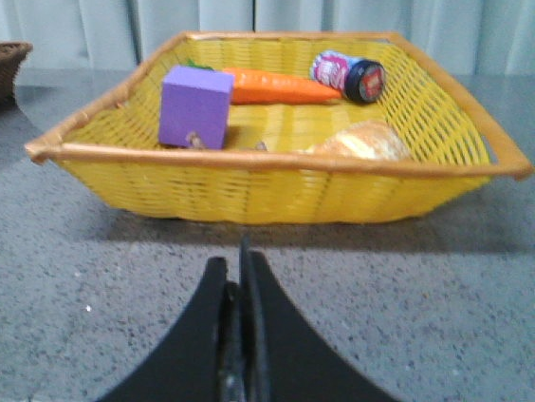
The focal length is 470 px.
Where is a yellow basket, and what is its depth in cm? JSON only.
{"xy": [141, 185], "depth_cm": 28.3}
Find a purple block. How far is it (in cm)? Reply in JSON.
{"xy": [196, 95], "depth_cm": 40.5}
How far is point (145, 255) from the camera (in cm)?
29.3
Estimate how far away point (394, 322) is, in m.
0.234
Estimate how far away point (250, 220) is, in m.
0.300
